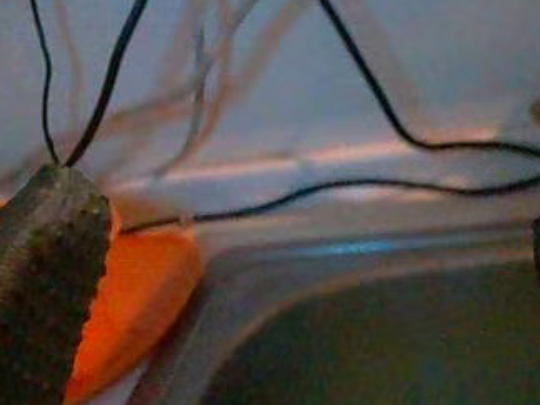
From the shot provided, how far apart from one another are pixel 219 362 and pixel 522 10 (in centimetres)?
27.6

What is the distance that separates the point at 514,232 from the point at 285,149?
6.75 inches

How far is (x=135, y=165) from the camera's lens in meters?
0.519

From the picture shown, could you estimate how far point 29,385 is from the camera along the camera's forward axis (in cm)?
7.4

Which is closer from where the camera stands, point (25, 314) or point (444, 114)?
point (25, 314)

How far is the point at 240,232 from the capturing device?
0.477 m

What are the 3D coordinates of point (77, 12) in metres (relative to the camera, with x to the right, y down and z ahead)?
(-0.136, -0.134, 0.466)

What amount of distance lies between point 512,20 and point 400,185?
13.2cm

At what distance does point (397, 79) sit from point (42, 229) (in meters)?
0.387

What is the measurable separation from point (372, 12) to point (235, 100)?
4.56 inches

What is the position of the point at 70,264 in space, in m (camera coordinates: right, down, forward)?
(-0.025, 0.008, 0.086)

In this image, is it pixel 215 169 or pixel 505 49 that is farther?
pixel 215 169

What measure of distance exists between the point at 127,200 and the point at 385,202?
0.658ft

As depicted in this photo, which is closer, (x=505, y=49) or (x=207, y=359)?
(x=207, y=359)

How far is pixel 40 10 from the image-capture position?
0.472 m

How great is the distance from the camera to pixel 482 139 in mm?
448

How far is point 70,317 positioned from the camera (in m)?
0.085

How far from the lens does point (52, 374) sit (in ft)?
0.261

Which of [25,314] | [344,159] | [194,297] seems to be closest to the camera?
[25,314]

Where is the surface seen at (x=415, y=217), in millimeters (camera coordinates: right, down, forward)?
(97, 10, 444)

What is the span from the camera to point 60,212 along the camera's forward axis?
8.6 centimetres

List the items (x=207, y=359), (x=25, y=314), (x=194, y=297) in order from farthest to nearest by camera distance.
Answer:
1. (x=194, y=297)
2. (x=207, y=359)
3. (x=25, y=314)

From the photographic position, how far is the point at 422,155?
0.462 meters
